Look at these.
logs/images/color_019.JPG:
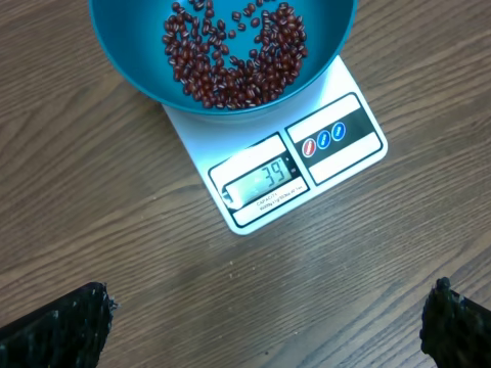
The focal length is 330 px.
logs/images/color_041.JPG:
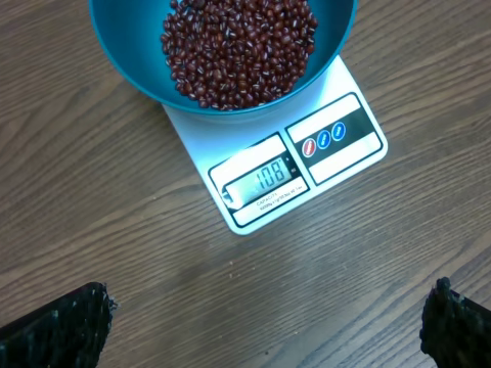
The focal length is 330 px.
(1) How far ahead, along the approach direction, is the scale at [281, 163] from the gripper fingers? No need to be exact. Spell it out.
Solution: Nineteen centimetres
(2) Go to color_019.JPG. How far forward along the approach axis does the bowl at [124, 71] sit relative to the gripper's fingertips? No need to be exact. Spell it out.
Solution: Fourteen centimetres
